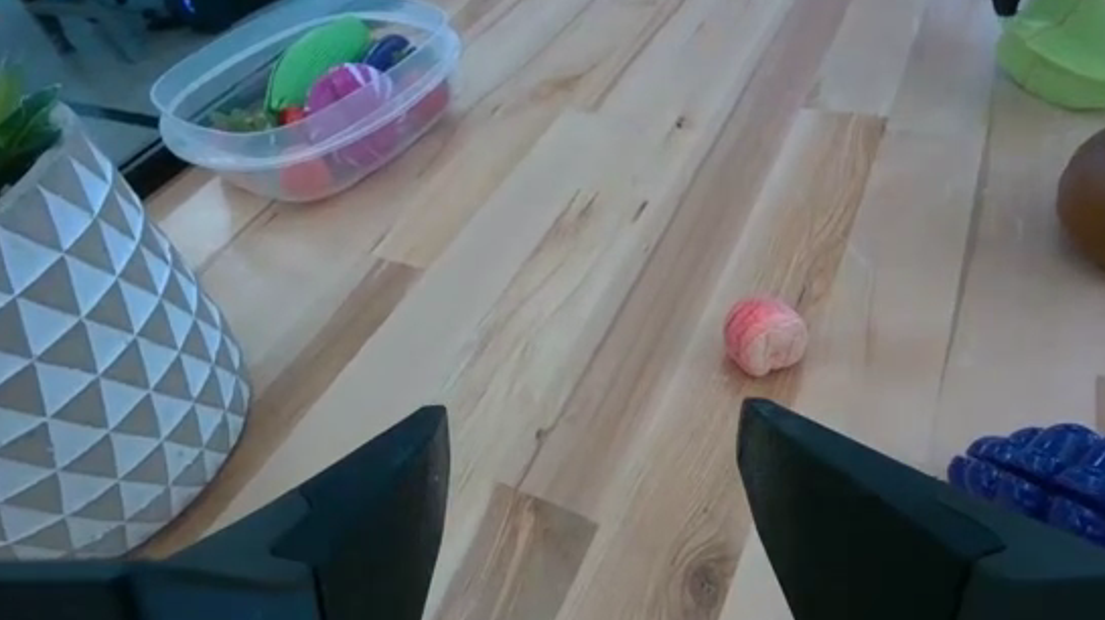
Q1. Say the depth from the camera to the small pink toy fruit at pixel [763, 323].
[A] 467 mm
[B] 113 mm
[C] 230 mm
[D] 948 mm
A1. [C] 230 mm

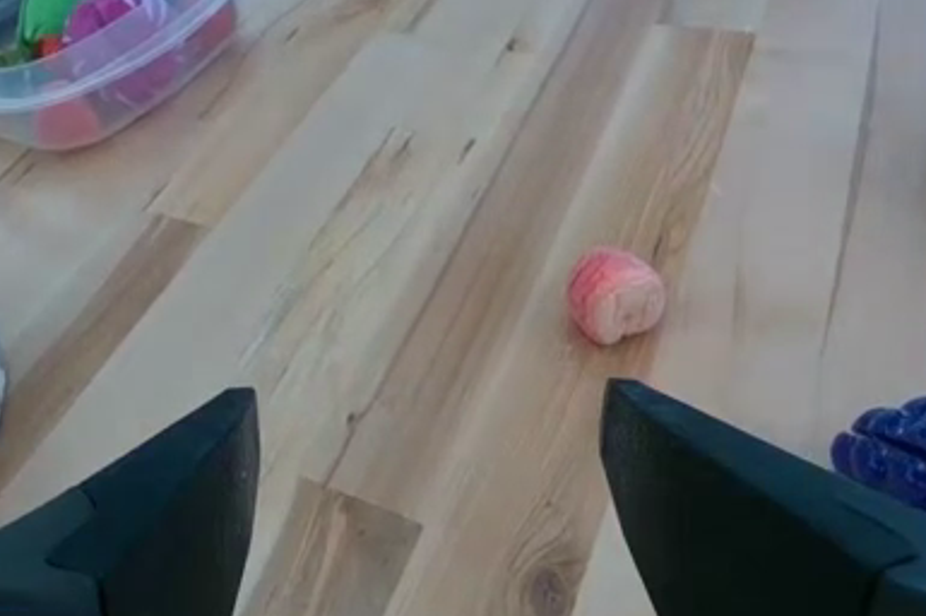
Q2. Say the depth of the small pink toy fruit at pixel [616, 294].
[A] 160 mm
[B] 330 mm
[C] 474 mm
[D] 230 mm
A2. [D] 230 mm

